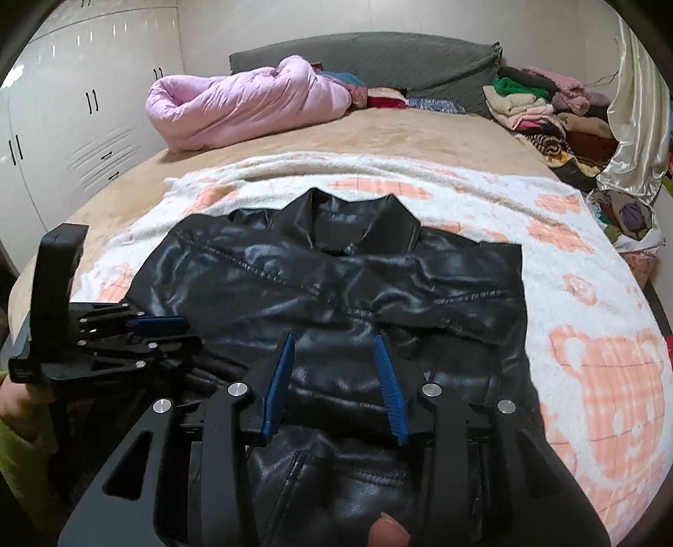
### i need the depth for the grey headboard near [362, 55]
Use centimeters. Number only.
136.1

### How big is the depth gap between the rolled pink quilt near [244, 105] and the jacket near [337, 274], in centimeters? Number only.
53.7

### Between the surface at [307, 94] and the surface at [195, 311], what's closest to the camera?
surface at [195, 311]

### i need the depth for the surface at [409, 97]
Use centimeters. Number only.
144.9

